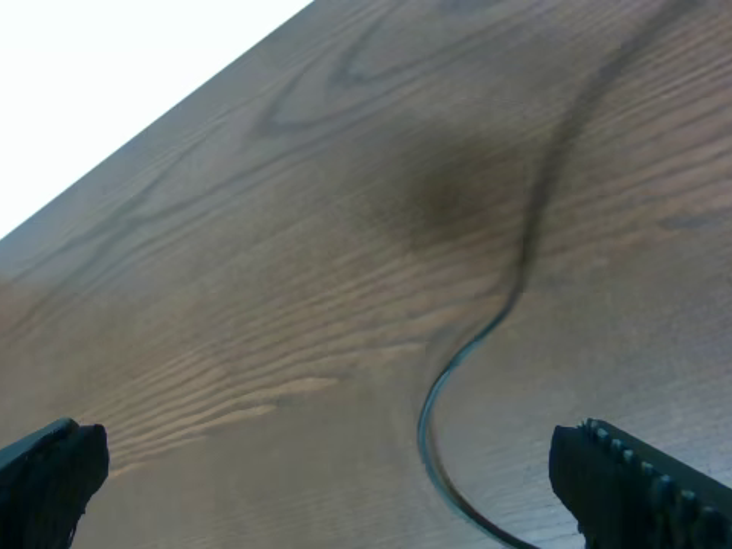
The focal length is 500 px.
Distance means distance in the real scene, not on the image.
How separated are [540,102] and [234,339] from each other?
308 millimetres

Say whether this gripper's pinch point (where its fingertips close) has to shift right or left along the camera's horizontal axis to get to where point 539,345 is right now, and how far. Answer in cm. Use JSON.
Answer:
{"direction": "right", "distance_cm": 11.9}

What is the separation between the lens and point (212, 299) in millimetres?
449

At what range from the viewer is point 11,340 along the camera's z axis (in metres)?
0.565

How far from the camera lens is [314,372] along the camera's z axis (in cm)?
39.0

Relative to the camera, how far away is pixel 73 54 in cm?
43.8

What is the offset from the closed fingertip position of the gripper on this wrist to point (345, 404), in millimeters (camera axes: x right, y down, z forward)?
(-8, 65, 279)

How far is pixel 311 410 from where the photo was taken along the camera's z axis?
1.260 feet

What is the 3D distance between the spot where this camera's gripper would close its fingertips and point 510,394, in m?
0.258

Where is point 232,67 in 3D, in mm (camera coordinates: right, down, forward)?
(-139, -214, 504)

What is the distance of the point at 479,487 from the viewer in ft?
1.064

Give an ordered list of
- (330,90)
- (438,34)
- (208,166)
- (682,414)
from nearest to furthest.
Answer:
(682,414) < (438,34) < (330,90) < (208,166)

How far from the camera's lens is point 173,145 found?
0.516m

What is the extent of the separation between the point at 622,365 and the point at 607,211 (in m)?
0.098

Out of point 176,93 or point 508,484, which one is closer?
point 508,484

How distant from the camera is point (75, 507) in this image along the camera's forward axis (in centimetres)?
8.4

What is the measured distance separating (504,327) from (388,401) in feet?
0.321

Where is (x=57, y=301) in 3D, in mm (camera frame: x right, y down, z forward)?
(-356, 31, 545)

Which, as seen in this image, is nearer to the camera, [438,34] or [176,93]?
[438,34]

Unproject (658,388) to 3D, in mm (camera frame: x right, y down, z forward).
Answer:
(169, 66, 297)

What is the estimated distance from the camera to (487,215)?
0.361m

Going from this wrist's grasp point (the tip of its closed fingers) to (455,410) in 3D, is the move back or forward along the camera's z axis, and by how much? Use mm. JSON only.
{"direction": "forward", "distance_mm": 246}

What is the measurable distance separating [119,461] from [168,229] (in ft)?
0.753

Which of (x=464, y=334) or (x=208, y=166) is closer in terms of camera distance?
(x=464, y=334)

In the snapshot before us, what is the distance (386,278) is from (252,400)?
0.152 meters

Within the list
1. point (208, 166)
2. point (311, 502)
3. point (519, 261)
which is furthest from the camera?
point (208, 166)

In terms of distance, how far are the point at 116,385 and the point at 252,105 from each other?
308 mm
